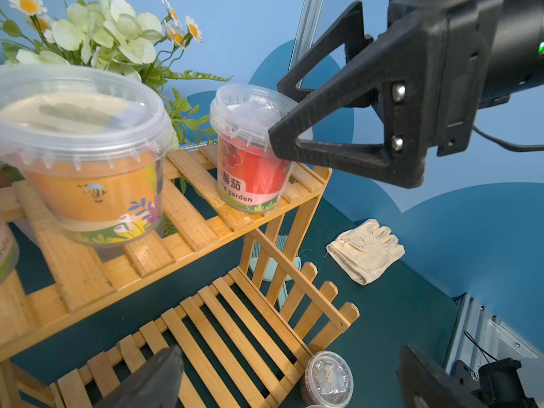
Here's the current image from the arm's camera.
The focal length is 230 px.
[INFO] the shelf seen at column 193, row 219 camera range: 163 mm
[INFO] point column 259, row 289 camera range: 435 mm
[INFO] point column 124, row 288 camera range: 125 mm
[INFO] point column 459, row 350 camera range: 425 mm
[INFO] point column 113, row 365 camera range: 302 mm
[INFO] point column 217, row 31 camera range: 505 mm
